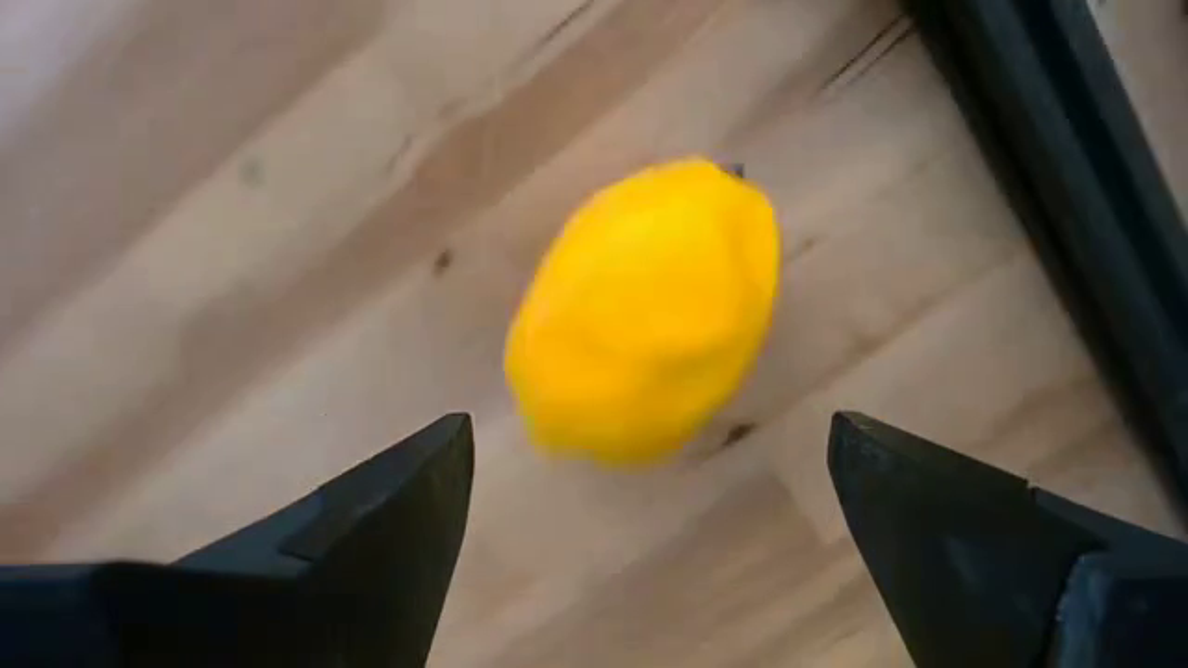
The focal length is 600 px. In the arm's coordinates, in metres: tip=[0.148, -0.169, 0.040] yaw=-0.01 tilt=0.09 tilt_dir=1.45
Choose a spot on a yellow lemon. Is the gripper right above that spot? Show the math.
Yellow lemon: pixel (645, 308)
Going straight down, the gripper lands at: (657, 414)
Gap right in the picture ≈ -0.003 m
Gap up in the picture ≈ 0.021 m
Picture right, in the arm's axes = (cos(yaw), sin(yaw)) = (cos(-0.01), sin(-0.01)) = (1.000, -0.010)
Picture up, in the arm's axes = (-sin(yaw), cos(yaw)) = (0.010, 1.000)
Move = gap right * picture right + gap up * picture up = -0.003 * (1.000, -0.010) + 0.021 * (0.010, 1.000) = (-0.003, 0.021) m
New position = tip + move = (0.148, -0.169) + (-0.003, 0.021) = (0.145, -0.148) m
Distance to move = sqrt((-0.003)^2 + 0.021^2) = 0.021 m
Lined up (within 0.02 m)? 0.021 >= 0.02, so no
